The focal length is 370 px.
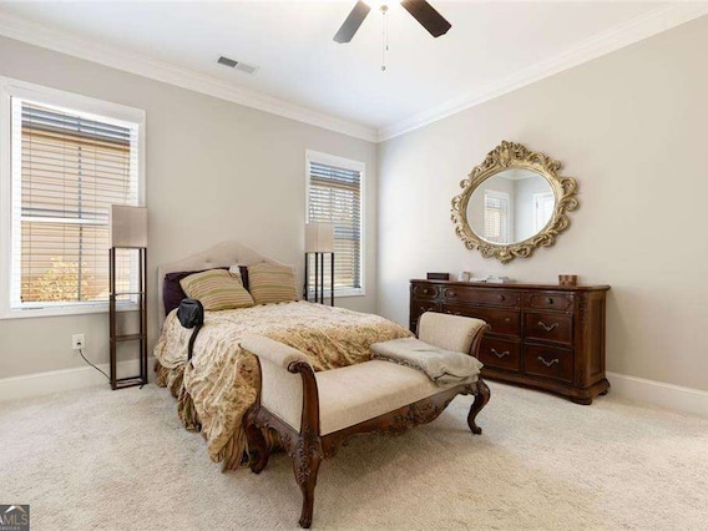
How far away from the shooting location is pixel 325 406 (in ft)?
5.33

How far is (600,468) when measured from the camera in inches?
78.4

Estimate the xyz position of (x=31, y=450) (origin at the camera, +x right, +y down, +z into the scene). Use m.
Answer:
(-1.85, 1.06, 2.08)

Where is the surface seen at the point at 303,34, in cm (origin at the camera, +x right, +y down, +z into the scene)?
(-41, -188, 299)

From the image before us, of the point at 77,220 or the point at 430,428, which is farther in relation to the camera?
the point at 77,220

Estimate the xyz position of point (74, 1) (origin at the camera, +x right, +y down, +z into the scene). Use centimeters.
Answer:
(-202, -190, 263)

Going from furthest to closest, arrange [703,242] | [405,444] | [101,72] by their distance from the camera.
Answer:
[101,72] → [703,242] → [405,444]

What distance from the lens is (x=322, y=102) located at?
169 inches

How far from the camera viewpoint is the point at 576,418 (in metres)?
2.63

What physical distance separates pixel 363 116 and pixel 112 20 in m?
2.74

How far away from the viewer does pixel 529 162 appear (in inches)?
141

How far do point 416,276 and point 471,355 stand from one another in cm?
241

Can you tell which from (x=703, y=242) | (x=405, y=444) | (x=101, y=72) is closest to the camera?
(x=405, y=444)

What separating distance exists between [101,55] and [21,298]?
7.14ft

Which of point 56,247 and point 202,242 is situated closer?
point 56,247

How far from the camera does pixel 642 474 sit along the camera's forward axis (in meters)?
1.93

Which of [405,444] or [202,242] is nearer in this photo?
[405,444]

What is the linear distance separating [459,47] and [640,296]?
2554 mm

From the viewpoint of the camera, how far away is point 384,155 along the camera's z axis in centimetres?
521

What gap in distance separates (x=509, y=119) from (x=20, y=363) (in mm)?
4900

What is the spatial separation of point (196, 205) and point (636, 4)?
13.3ft

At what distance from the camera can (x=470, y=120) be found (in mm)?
4125

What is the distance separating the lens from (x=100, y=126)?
329 centimetres
